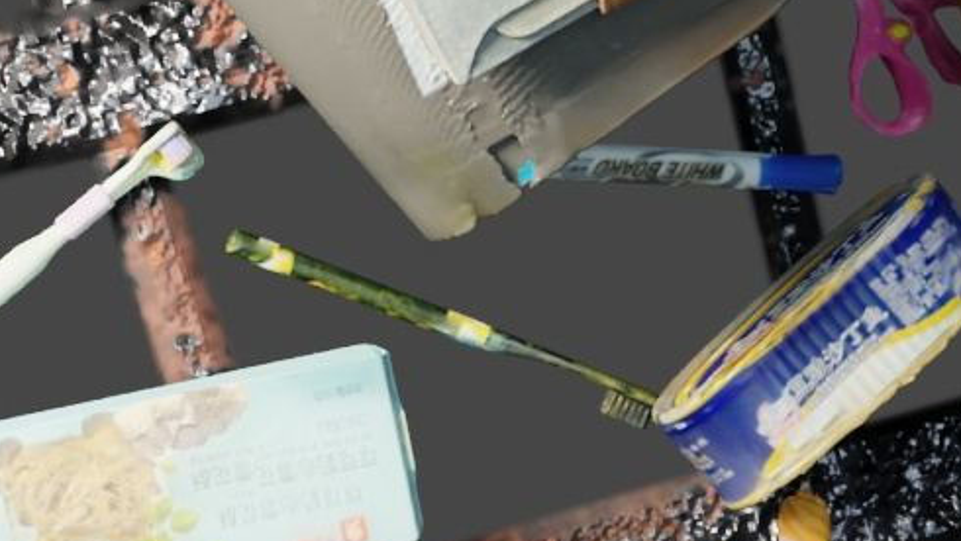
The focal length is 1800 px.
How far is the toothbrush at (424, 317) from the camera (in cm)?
71.6
